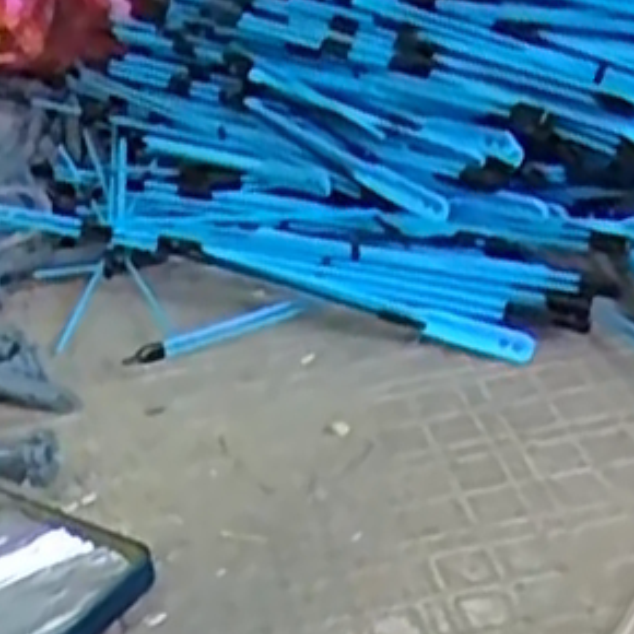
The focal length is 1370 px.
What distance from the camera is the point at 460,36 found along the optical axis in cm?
62.9

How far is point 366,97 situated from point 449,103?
45 millimetres

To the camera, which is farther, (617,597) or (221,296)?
(221,296)

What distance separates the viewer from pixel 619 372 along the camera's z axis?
1.819ft

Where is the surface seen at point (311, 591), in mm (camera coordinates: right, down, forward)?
(-2, 92, 456)

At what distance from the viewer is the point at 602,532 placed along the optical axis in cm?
46.2

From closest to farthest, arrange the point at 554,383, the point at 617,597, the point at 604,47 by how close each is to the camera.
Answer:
the point at 617,597
the point at 554,383
the point at 604,47

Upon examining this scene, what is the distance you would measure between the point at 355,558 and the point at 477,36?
0.271 meters

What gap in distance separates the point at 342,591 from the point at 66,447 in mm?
146

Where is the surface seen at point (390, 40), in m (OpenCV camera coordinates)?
(0.034, -0.129, 0.642)

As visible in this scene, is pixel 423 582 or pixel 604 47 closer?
pixel 423 582

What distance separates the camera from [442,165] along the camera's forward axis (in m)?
0.599

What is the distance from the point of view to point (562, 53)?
2.031ft

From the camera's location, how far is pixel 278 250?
61.9 cm

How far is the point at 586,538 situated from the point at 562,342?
0.121m

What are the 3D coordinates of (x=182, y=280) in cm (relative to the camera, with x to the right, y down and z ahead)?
(-6.5, -1.7, 65.5)

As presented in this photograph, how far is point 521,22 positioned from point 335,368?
0.631 feet

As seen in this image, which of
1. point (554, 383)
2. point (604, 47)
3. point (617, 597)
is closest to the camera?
point (617, 597)

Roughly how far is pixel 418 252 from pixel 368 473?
12.3 cm

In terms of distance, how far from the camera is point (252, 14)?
0.675 metres

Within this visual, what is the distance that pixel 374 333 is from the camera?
1.902 ft

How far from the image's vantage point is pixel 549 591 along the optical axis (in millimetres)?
443
